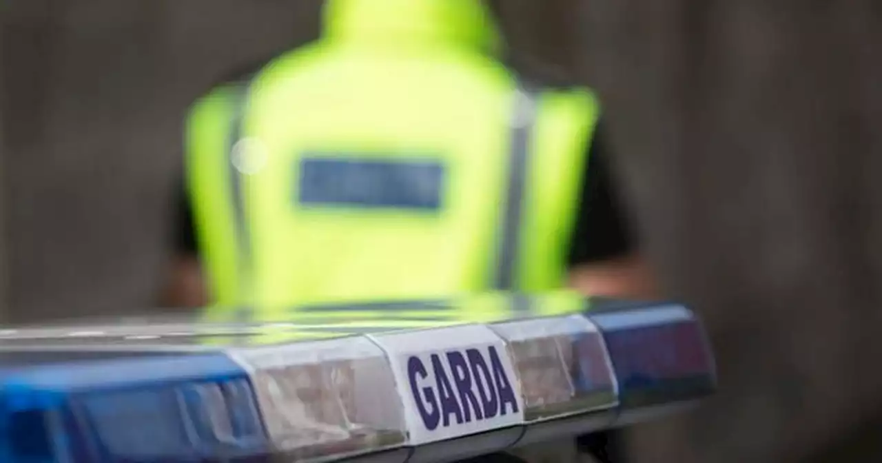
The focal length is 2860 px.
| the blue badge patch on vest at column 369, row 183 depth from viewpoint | 3.58 m |
